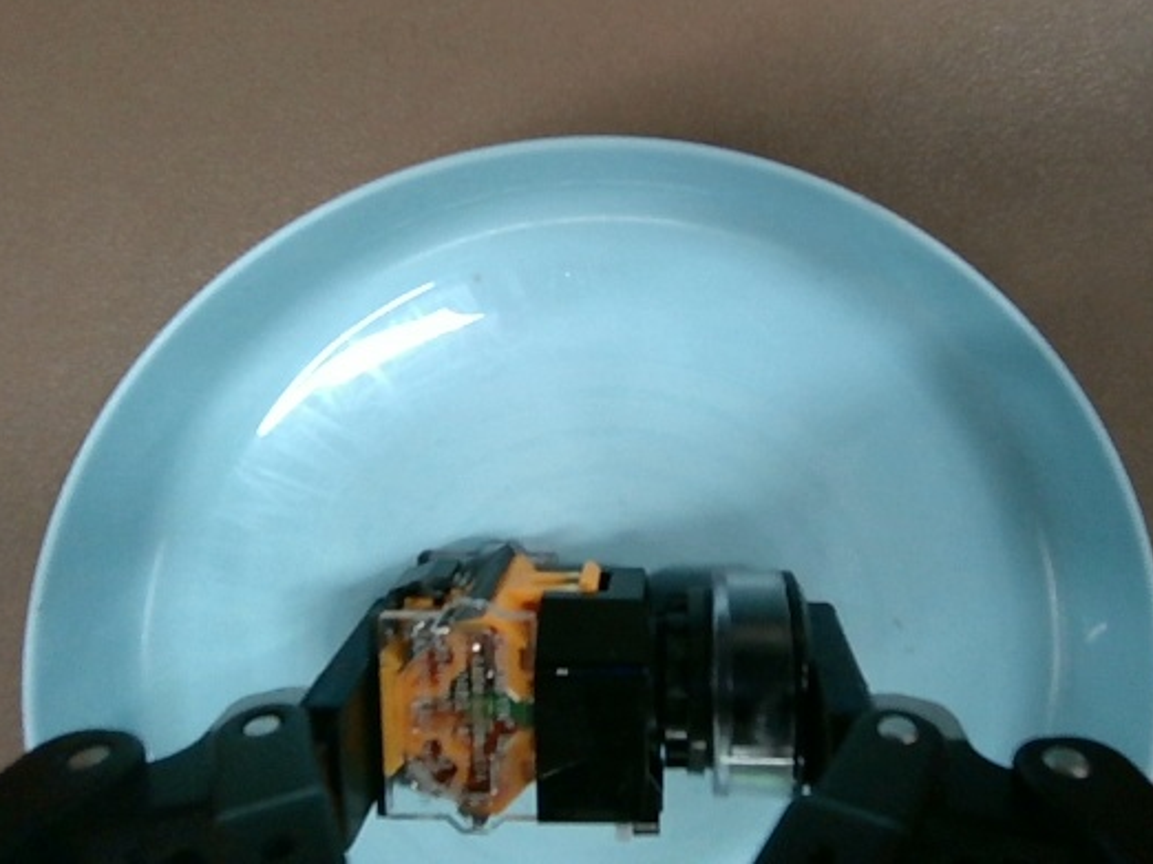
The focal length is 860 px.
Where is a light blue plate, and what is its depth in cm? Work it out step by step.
Position in the image: (617, 350)
Opposite edges: (89, 440), (1116, 460)
Apparent size = √((1116 - 89)² + (460 - 440)²) = 1027 px
Real size ≈ 16.2 cm
Depth = focal length · real size / apparent size = 860 · 16.2 / 1027 = 13.6 cm
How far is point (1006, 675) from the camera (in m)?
0.153
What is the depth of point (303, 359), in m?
0.140
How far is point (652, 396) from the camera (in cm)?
14.7
